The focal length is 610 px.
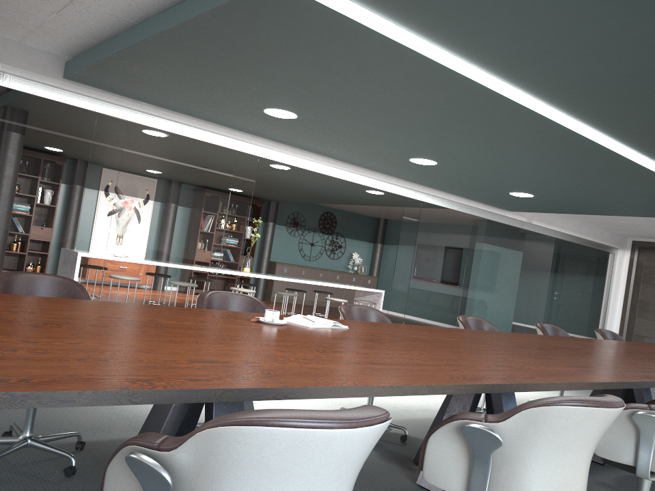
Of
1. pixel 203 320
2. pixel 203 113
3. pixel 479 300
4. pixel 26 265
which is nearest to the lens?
pixel 203 320

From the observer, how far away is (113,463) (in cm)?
118

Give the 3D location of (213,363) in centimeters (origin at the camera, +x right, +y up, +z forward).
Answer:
(-30, -31, 157)

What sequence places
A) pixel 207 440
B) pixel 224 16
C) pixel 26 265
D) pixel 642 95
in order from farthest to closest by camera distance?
1. pixel 26 265
2. pixel 642 95
3. pixel 224 16
4. pixel 207 440

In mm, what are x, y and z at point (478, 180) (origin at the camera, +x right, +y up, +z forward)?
(1498, 644, 6017)

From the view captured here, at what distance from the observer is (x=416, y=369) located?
201 centimetres

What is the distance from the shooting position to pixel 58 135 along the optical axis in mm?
4539

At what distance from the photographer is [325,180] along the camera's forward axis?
783 cm

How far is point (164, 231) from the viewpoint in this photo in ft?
16.8

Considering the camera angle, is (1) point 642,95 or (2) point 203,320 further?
(1) point 642,95

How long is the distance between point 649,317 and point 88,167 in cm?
898

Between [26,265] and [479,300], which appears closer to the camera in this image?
[26,265]

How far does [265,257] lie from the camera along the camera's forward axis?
493 inches

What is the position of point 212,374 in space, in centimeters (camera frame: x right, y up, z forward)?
(-27, -31, 144)

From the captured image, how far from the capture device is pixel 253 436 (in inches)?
38.4

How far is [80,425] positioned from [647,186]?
4.57 metres

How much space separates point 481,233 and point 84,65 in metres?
5.38

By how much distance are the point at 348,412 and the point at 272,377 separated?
1.60 feet

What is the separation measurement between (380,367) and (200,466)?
99 cm

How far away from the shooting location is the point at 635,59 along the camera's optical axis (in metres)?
2.51

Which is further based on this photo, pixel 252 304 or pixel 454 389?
pixel 252 304

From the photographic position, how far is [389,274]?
47.4ft

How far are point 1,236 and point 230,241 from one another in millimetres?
1886
